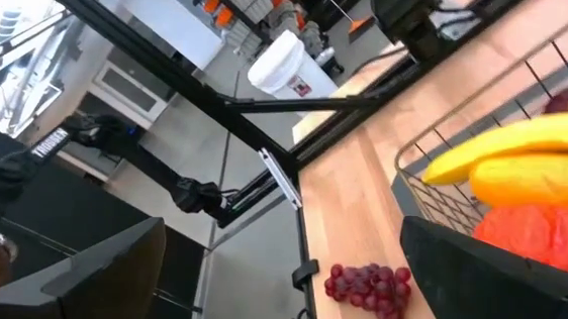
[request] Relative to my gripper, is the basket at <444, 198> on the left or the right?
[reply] right
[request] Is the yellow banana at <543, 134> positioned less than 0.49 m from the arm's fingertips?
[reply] yes
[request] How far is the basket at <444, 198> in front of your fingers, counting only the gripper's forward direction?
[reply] around 31.2 cm
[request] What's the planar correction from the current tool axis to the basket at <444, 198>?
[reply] 25.5 cm right, 13.4 cm down
